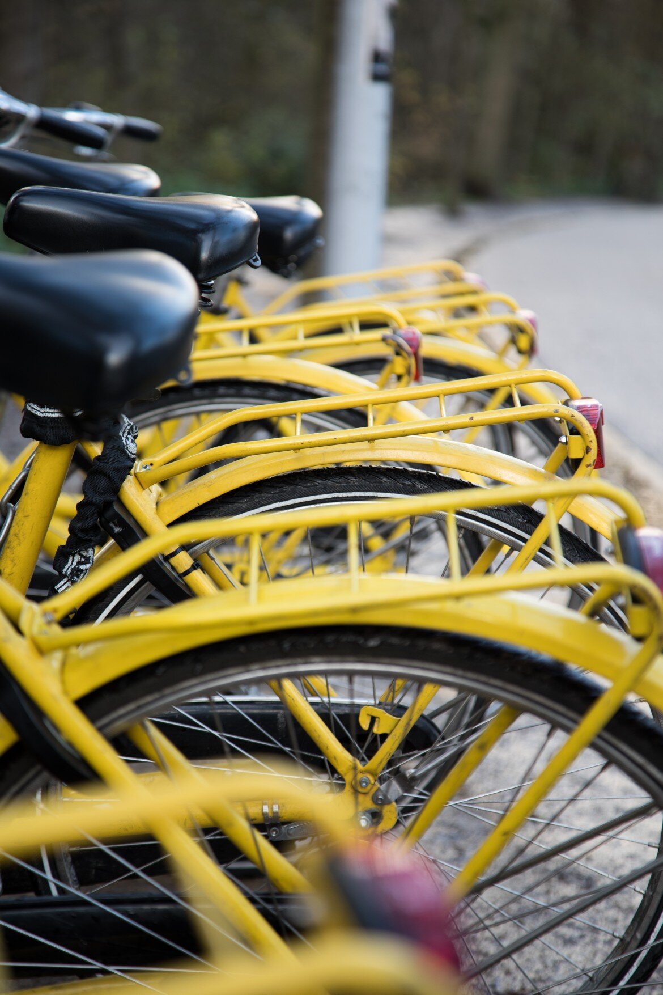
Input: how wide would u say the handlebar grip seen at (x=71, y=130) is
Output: 0.03 m
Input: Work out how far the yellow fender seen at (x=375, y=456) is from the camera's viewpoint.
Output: 1.34 m
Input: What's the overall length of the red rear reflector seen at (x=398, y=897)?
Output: 0.10 m
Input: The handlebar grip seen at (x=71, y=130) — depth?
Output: 1.84 m
